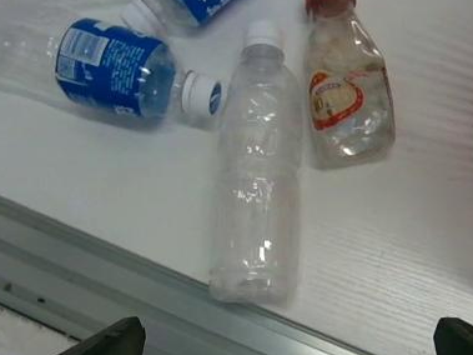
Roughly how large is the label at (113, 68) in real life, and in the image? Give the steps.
Real size: about 6.9 cm
Edge pixels: (57, 53), (146, 78)
Size in pixels = sqrt((146 - 57)^2 + (78 - 53)^2) = 92 px
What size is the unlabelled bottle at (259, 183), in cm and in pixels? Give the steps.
Real size: about 20.6 cm
Edge pixels: (252, 301), (269, 23)
Size in pixels = sqrt((269 - 252)^2 + (301 - 23)^2) = 279 px
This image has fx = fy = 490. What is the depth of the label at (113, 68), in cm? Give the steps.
Distance = focal length * real size / size in pixels = 490 * 6.9 / 92 = 36.8 cm
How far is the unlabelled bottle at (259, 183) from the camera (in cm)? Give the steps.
Distance = focal length * real size / size in pixels = 490 * 20.6 / 279 = 36.2 cm
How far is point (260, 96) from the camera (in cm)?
36.6
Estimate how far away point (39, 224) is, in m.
0.40
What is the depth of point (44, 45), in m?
0.42
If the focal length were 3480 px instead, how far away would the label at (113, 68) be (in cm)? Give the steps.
Distance = focal length * real size / size in pixels = 3480 * 6.9 / 92 = 261.0 cm
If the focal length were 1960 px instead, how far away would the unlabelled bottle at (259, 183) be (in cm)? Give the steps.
Distance = focal length * real size / size in pixels = 1960 * 20.6 / 279 = 144.7 cm
